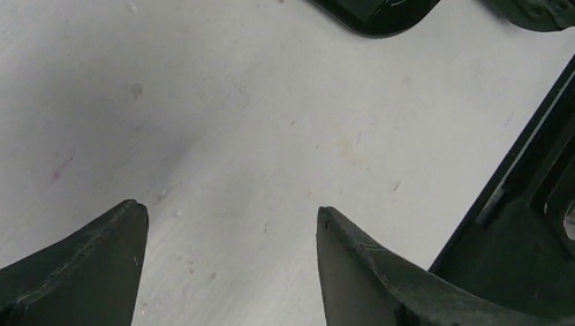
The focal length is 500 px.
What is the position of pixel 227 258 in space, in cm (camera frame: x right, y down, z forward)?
(-2.8, 4.4, 22.8)

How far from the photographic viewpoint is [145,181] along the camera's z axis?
0.665 ft

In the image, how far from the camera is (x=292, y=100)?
235 millimetres

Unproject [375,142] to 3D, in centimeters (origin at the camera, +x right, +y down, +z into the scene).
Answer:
(4.5, -1.1, 26.5)

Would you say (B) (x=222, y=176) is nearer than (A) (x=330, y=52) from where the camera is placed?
Yes

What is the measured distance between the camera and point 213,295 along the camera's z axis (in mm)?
226

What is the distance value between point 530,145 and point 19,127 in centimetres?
30.4

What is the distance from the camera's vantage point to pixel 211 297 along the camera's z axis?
22.6 cm

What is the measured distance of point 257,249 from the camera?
0.773 feet

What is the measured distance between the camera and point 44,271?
0.287 feet

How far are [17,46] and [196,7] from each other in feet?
0.235

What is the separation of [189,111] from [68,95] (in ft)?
0.162

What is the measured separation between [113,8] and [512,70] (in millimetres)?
242

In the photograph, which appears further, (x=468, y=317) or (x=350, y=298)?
(x=350, y=298)

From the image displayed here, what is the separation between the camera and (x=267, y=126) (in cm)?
23.0

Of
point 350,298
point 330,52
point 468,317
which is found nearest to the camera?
point 468,317

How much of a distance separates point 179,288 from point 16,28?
12.4cm

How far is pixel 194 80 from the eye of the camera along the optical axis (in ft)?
0.683

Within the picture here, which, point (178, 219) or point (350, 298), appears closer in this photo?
point (350, 298)

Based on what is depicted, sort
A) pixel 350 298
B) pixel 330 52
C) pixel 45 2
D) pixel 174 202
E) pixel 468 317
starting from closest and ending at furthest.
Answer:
pixel 468 317 < pixel 350 298 < pixel 45 2 < pixel 174 202 < pixel 330 52

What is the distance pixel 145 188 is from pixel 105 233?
96 mm

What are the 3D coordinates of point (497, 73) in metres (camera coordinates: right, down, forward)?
(0.125, -0.054, 0.309)

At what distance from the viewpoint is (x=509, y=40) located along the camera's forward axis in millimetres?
311
